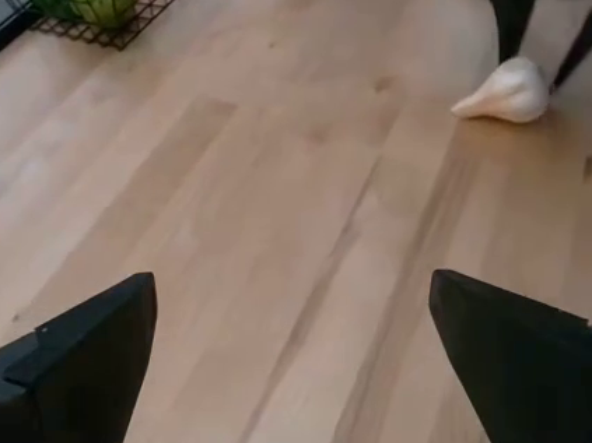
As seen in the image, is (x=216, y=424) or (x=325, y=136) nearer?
(x=216, y=424)

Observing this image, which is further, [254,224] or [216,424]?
[254,224]

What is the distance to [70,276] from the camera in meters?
0.33

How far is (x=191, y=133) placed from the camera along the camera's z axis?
409 millimetres

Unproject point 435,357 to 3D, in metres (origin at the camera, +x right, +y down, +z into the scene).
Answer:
(0.082, 0.080, 0.278)

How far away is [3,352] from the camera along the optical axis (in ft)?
0.21

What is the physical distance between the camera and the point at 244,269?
32.3cm

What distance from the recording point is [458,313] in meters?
0.10

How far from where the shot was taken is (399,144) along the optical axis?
37.9cm

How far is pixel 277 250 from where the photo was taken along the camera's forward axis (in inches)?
12.96

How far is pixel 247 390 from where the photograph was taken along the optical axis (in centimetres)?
27.4

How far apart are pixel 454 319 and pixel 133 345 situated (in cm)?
6.7

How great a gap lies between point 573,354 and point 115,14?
548 millimetres

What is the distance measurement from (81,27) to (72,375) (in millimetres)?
587

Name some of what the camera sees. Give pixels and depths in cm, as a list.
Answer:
- garlic bulb [508, 92]: 35.6 cm

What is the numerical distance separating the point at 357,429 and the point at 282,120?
260mm

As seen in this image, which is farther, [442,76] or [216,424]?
[442,76]

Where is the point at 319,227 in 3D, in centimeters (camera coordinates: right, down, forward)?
(1.6, 0.4, 33.9)
